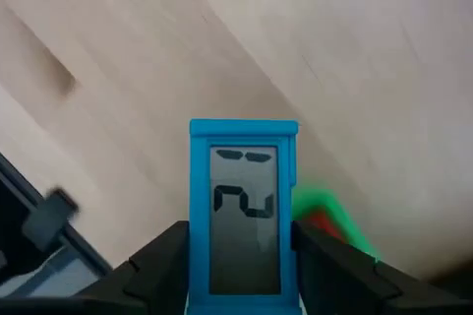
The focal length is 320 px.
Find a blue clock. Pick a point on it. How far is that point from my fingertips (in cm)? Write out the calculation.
Where the fingertips would meet: at (239, 231), depth ≈ 10.9 cm
Blue clock: at (243, 168), depth ≈ 10.2 cm
Forward = object depth − fingertip depth = 10.2 − 10.9 = -0.7 cm
Right of the fingertips ≈ 0.0 cm
Down from the fingertips ≈ -2.1 cm
Total distance = √(forward² + right² + down²) = √((-0.7)² + 0.0² + (-2.1)²) = 2.2 cm
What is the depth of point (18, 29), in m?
0.208
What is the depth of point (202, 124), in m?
0.101
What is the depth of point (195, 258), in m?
0.097
